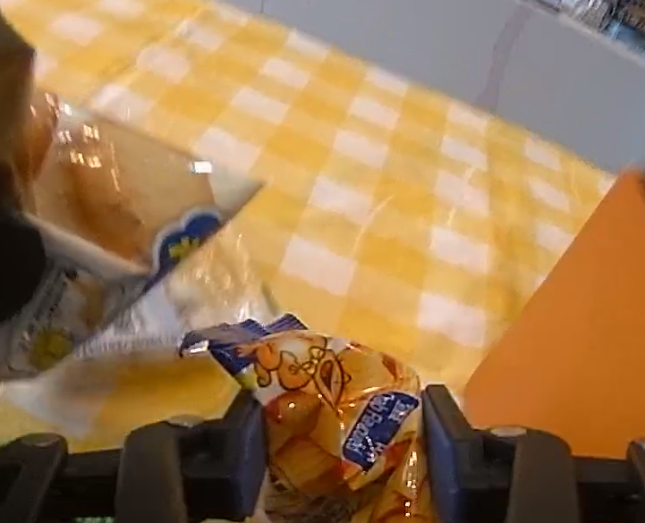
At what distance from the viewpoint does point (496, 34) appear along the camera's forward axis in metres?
1.377

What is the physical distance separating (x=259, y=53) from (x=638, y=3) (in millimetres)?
1332

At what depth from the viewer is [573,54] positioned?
136.7 centimetres

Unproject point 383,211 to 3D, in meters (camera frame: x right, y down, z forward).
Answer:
(0.030, -0.025, 0.338)

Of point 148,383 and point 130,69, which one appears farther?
point 130,69

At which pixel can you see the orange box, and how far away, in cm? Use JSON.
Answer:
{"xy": [583, 333], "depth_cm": 18.5}

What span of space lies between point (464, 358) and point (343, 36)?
128.8cm

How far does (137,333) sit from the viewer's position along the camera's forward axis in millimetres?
212

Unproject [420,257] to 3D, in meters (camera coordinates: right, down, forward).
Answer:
(0.047, -0.002, 0.322)

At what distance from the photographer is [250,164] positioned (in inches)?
12.92

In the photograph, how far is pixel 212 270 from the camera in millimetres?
262

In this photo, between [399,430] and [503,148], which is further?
[503,148]

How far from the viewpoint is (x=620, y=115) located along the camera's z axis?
1.416 m

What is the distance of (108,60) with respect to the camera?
1.168ft

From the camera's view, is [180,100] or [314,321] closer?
[314,321]

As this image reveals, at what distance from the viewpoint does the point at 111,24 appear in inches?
15.26

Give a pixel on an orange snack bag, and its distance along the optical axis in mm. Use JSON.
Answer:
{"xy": [342, 441], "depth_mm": 126}

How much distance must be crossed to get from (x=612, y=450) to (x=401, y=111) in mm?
321

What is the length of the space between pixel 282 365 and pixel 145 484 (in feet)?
0.181
